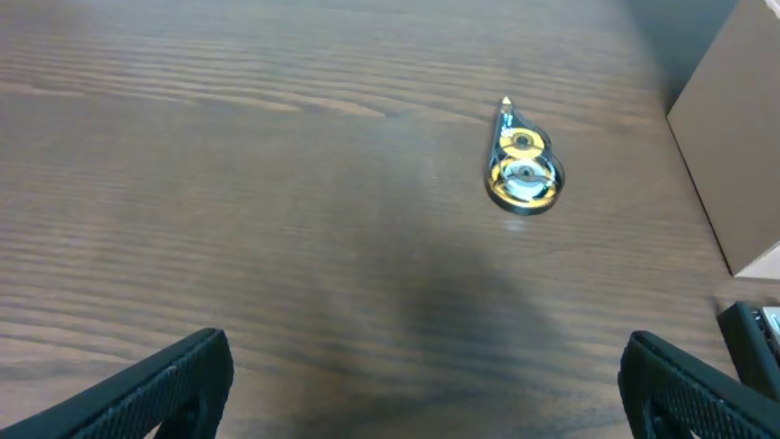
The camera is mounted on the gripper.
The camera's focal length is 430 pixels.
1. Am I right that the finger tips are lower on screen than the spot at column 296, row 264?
Yes.
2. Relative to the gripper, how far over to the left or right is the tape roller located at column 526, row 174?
For the tape roller located at column 526, row 174: 6.3 cm right.
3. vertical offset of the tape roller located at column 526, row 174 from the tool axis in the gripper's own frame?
The up/down offset of the tape roller located at column 526, row 174 from the tool axis, in the gripper's own frame, is 2.6 cm down.
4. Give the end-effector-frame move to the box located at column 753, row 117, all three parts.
17.9 cm right, 1.4 cm up and 15.5 cm forward to reach the box located at column 753, row 117.
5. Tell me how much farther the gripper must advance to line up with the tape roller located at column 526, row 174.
Roughly 16.9 cm ahead of the tips.
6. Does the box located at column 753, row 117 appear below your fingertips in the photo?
No.
